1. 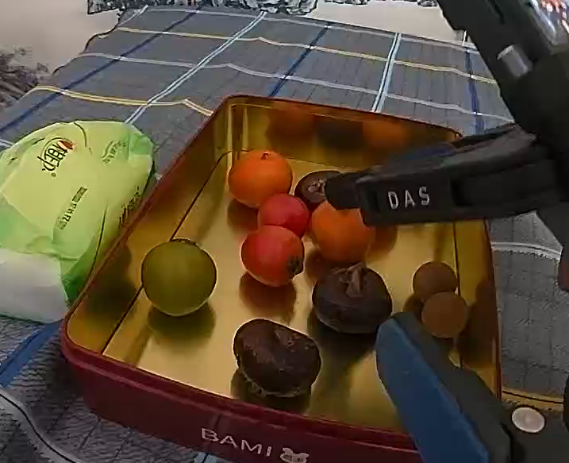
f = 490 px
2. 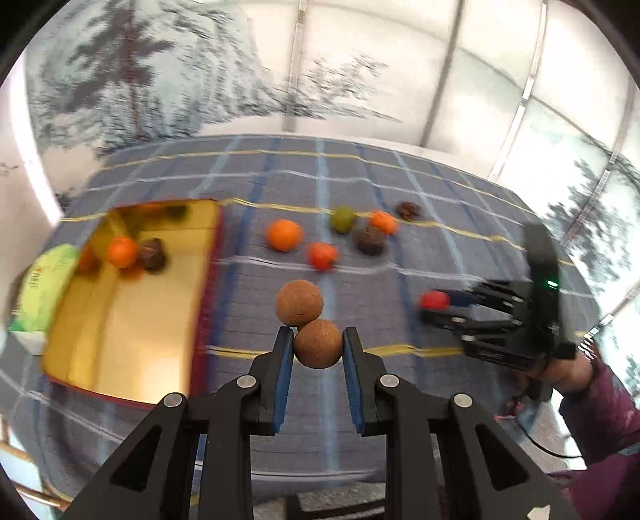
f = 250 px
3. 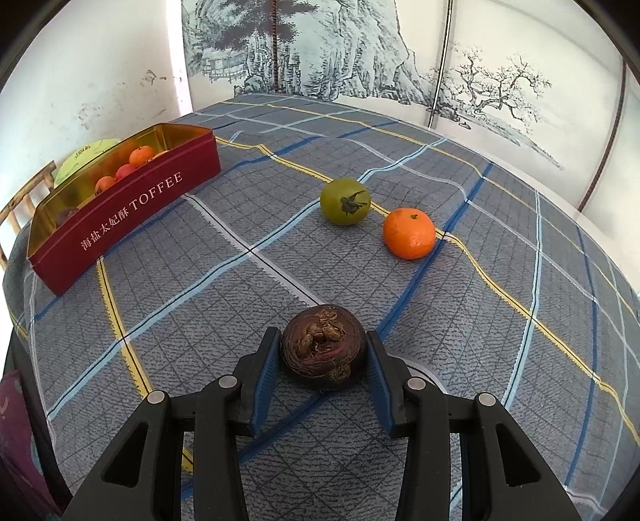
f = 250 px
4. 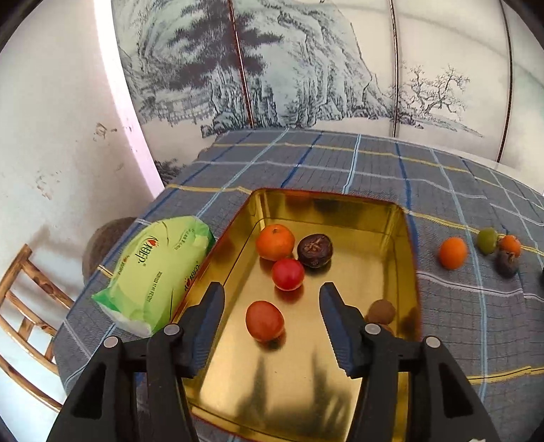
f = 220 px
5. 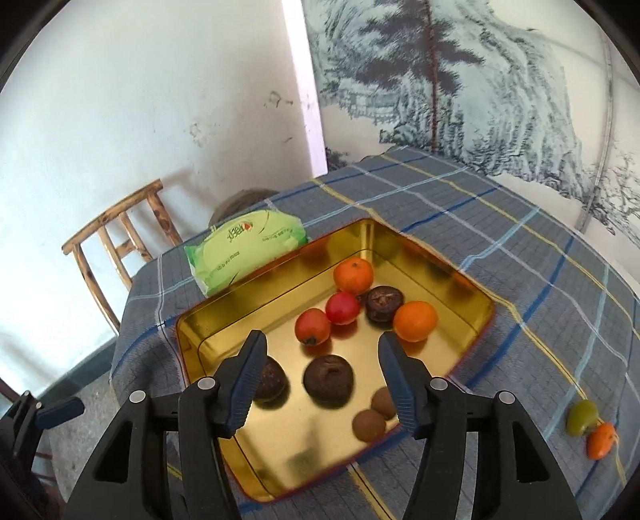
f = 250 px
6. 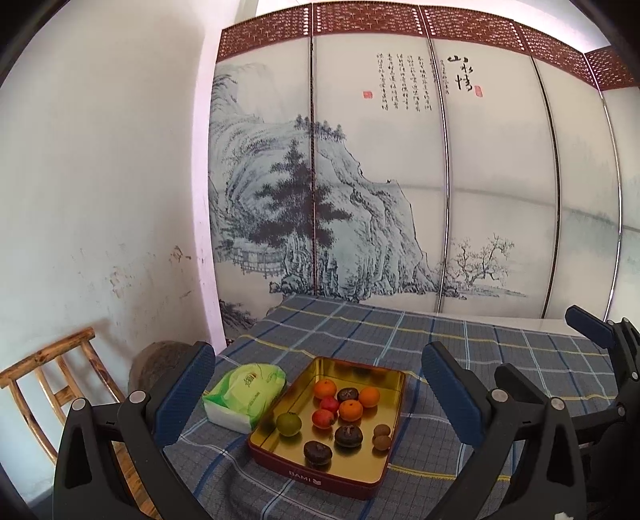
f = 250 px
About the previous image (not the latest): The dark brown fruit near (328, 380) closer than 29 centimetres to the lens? Yes.
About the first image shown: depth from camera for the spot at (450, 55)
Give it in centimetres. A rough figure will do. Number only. 61
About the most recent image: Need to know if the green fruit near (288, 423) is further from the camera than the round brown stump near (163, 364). No.
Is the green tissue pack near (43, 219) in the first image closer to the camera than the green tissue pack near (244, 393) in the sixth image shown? Yes.
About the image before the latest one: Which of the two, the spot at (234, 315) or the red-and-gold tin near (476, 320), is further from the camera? spot at (234, 315)
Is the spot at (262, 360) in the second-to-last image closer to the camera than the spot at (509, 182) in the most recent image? Yes.
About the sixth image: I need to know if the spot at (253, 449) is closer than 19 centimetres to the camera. No.
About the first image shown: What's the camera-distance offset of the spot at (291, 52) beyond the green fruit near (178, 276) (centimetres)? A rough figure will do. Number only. 34
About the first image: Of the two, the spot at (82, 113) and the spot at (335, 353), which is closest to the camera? spot at (335, 353)
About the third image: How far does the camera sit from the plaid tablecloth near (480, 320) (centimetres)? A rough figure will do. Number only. 14
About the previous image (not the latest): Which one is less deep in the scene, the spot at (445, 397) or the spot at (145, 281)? spot at (445, 397)
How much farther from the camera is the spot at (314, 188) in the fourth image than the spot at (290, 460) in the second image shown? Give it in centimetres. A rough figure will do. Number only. 19
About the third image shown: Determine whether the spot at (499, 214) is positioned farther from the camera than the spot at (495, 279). Yes.
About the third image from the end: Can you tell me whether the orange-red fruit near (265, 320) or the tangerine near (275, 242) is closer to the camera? orange-red fruit
